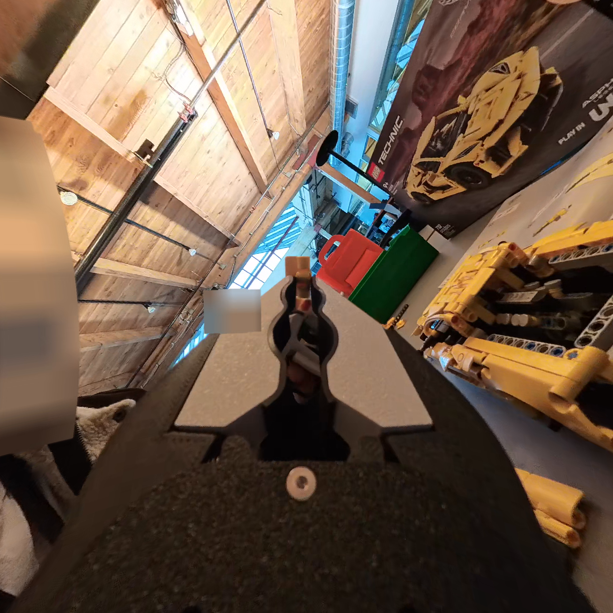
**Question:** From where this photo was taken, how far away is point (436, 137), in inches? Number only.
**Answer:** 17.5

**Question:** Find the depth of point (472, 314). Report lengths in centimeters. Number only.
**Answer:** 18.5

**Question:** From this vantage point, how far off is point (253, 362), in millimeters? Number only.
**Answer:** 81

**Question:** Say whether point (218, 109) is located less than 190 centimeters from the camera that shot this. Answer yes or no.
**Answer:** no

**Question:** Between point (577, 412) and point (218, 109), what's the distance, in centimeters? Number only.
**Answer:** 424.5

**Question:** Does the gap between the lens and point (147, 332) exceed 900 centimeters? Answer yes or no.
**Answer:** no

